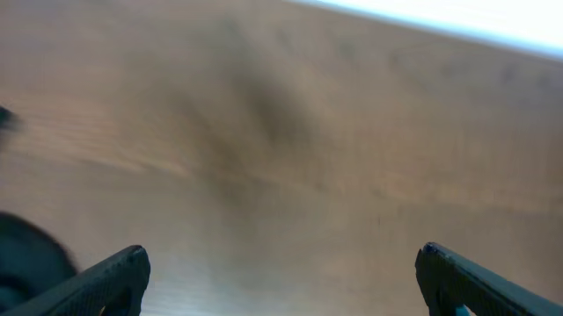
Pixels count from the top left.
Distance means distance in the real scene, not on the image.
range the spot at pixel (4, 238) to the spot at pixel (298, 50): 453 mm
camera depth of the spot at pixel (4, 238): 300 mm
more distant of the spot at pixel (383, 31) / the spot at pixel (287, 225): the spot at pixel (383, 31)
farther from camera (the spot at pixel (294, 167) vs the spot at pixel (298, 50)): the spot at pixel (298, 50)
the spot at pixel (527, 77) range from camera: 569 mm
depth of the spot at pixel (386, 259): 386 mm
